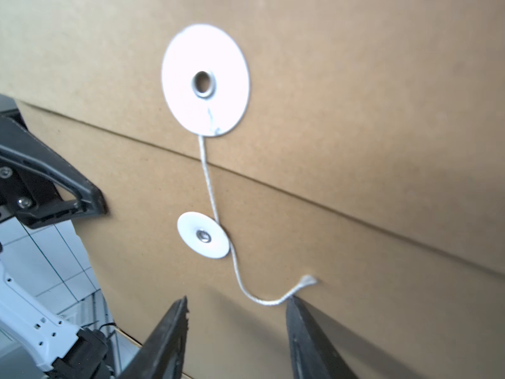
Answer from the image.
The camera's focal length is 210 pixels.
quick depth q: does the small disc @ x=203, y=240 need to go farther from the cam or closer to the cam to get to the large disc @ x=205, y=80? Answer: closer
Which side of the jaws is the small disc @ x=203, y=240 on in the picture, left or right? Answer: left
which way vertically in the image should the gripper go to move toward the large disc @ x=205, y=80, down or up? Answer: up
On screen, is the small disc @ x=203, y=240 positioned down or up compared with the large disc @ x=205, y=80? Answer: down
